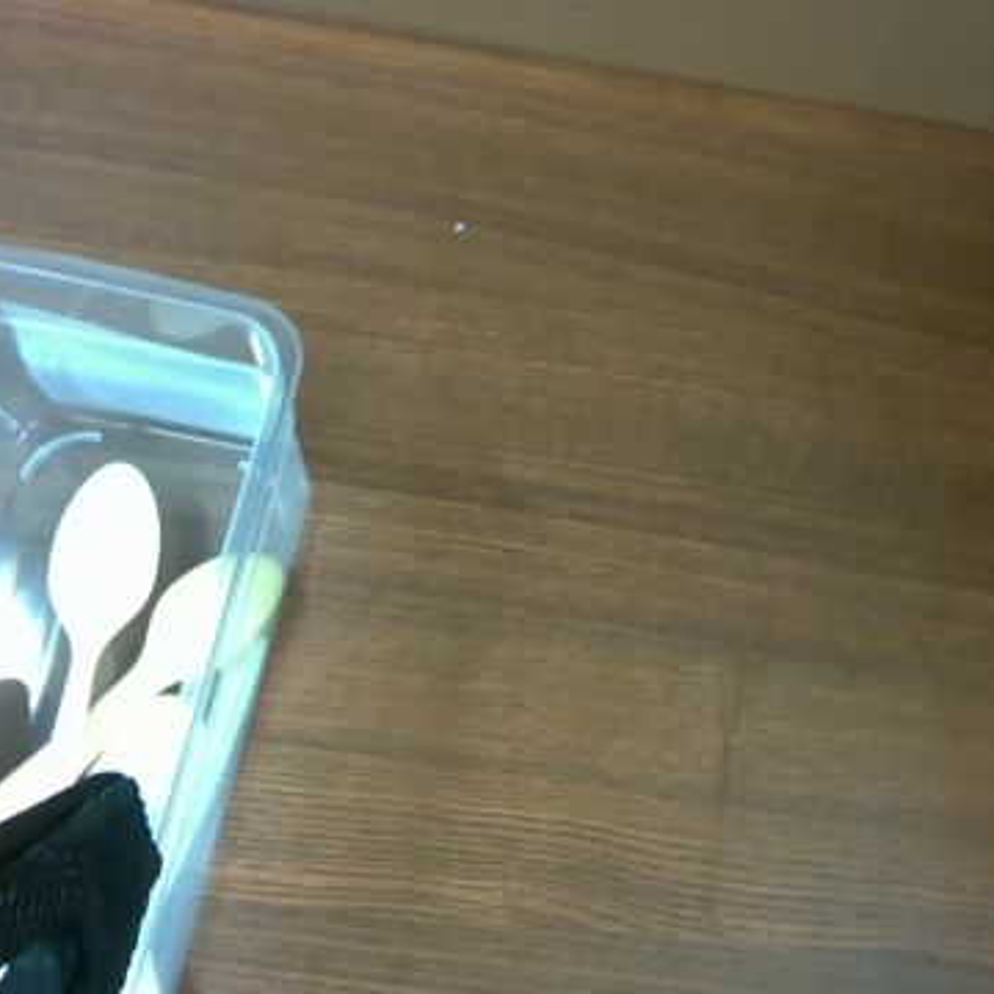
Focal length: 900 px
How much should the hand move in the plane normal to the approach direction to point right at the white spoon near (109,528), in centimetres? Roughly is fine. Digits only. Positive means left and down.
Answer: [+17, +7]
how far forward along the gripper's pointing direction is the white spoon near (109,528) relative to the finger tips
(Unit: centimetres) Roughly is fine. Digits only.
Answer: 21
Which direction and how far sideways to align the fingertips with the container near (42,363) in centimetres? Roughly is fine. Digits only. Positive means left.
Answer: +19
